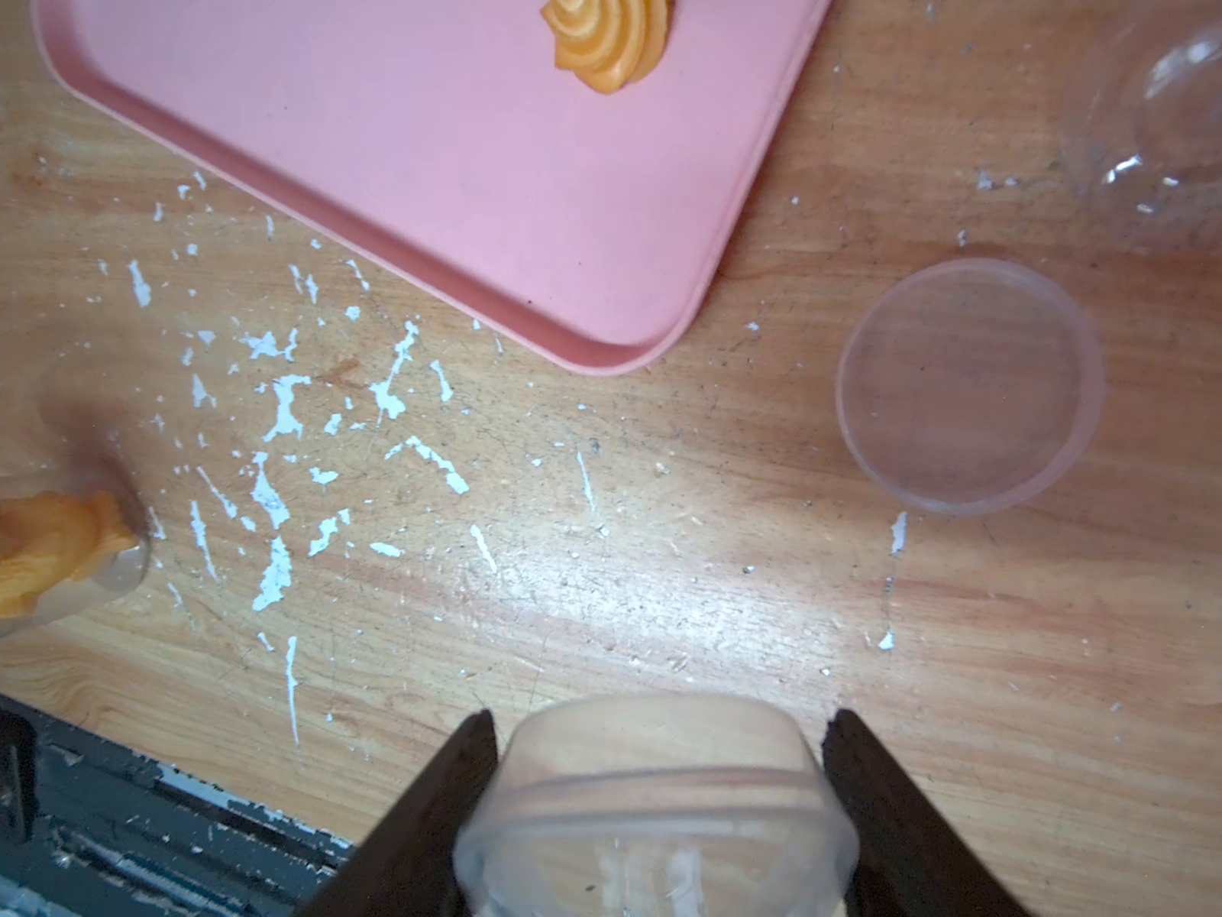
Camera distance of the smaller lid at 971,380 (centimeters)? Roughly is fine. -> Close to 14 cm.
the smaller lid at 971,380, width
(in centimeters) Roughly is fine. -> Roughly 7 cm.
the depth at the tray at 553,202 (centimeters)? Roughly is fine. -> Somewhere near 17 cm.
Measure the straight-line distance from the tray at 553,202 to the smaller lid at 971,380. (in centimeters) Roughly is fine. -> Straight line: 14 cm.
